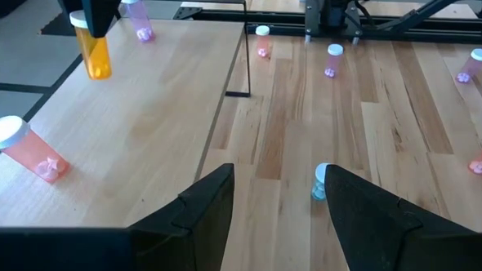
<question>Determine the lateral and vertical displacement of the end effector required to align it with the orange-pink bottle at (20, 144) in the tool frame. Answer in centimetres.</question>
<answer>19.2cm left; 2.1cm down.</answer>
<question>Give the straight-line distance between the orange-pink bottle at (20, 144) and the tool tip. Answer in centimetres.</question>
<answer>21.1cm.</answer>
